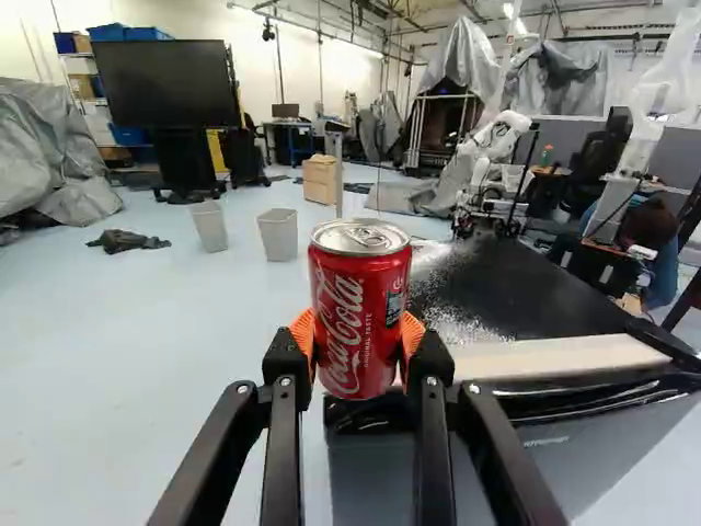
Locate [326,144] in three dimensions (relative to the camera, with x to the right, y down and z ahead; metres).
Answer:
(-0.962, -3.558, 7.209)

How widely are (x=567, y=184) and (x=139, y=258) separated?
3826 mm

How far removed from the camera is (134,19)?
4.125 m

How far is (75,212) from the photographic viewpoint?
2.896m

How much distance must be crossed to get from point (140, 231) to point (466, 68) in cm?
533.7

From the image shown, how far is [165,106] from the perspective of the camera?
10.098 ft

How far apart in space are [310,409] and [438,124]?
558.4 cm

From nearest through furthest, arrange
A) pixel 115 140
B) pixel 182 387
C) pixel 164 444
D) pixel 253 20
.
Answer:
1. pixel 164 444
2. pixel 182 387
3. pixel 115 140
4. pixel 253 20

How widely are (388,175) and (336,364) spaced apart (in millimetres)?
6181

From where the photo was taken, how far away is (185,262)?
216.4cm

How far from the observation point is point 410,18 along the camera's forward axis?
6.632 metres

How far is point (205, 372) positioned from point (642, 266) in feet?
6.451

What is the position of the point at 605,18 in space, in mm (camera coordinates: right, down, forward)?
(5505, -5786, 5589)

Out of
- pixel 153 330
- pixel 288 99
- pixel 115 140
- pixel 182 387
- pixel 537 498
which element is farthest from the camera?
pixel 288 99

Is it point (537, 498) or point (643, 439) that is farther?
point (643, 439)

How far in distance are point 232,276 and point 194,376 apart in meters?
0.940

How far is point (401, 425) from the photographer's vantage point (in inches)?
10.18

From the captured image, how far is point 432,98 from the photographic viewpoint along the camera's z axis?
4579 mm

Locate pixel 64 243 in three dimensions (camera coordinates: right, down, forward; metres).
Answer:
(-2.855, -0.283, 2.432)

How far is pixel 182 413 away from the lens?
1040mm

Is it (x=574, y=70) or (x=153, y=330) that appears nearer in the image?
(x=153, y=330)

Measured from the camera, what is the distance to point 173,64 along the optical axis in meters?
2.866

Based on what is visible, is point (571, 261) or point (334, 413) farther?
point (571, 261)
